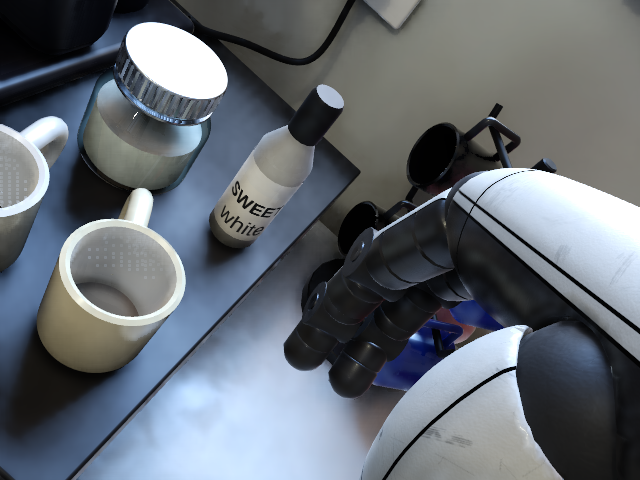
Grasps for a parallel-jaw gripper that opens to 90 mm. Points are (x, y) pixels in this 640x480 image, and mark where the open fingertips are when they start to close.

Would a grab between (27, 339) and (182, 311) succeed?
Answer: Yes

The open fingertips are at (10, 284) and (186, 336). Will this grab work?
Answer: Yes

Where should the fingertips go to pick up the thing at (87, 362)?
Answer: [[24, 265], [179, 342]]

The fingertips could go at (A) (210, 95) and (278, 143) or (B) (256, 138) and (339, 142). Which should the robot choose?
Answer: B

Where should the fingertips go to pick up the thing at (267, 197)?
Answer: [[265, 117], [327, 165]]

